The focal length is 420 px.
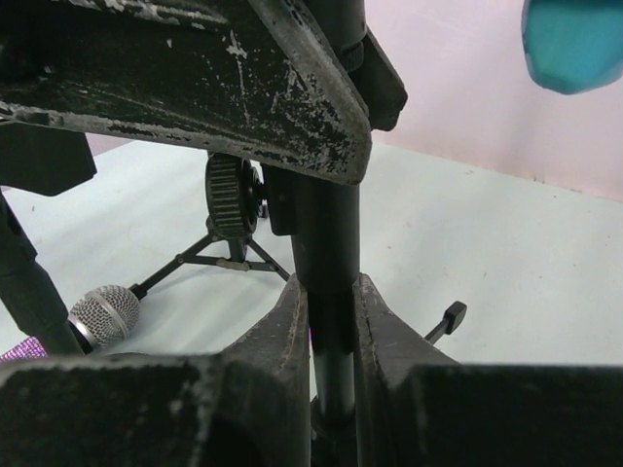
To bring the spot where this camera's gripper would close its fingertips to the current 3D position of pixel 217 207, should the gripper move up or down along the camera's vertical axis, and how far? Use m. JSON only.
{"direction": "up", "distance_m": 0.024}

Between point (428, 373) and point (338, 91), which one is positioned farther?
point (338, 91)

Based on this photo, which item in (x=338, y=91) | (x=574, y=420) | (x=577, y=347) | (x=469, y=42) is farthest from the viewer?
(x=469, y=42)

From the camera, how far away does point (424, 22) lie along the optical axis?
58.7 cm

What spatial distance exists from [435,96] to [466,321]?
1.284 feet

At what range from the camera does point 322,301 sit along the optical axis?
116 millimetres

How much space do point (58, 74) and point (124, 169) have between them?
624mm

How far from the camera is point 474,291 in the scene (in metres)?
0.402

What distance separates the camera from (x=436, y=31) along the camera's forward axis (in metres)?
0.583

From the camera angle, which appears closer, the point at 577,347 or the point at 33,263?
the point at 33,263

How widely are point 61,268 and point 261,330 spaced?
1.499 ft

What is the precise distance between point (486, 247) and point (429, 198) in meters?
0.116

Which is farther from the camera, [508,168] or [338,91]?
[508,168]

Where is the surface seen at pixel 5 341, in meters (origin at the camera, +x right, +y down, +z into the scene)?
(-0.272, 0.096, 0.386)

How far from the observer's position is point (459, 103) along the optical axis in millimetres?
613

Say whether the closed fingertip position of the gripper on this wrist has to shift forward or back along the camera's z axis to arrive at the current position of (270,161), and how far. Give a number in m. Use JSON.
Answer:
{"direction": "back", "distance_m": 0.066}

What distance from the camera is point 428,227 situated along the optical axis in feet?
1.622

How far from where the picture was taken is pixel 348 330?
0.122 m

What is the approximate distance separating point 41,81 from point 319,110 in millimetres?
59

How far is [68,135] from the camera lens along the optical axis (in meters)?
0.190

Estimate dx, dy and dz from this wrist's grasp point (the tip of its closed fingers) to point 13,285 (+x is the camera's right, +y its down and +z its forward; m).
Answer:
(-0.162, 0.009, 0.075)

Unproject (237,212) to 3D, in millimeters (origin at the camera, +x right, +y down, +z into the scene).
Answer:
(-17, -5, 99)

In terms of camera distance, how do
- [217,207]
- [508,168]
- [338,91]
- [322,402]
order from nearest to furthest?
[338,91], [217,207], [322,402], [508,168]

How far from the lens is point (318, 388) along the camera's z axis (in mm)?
134

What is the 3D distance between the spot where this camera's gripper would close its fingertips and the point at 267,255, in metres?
0.272

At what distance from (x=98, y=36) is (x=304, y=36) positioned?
4.1cm

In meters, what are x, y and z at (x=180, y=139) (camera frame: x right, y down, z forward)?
(-0.026, -0.019, 0.085)
